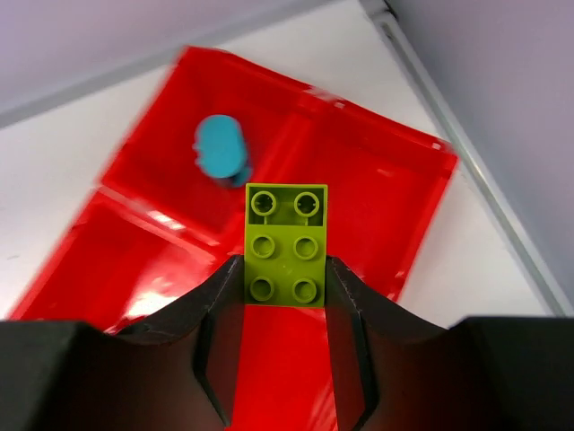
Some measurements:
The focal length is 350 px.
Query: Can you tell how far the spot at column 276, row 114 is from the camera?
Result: about 35.6 cm
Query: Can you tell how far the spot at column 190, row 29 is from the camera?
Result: about 39.4 cm
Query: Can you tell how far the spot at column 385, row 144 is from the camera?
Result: about 32.0 cm
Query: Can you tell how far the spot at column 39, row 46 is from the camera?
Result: about 34.8 cm
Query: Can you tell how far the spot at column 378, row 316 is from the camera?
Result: about 8.2 cm
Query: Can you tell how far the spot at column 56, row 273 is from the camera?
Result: about 25.6 cm
